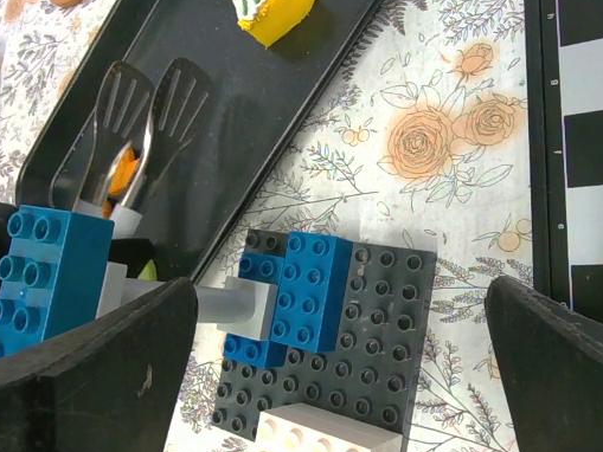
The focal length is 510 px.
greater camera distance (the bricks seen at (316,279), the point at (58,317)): The bricks seen at (316,279)
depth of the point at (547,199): 9.1 inches
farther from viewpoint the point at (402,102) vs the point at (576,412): The point at (402,102)
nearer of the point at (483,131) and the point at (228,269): The point at (483,131)
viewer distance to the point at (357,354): 11.0 inches
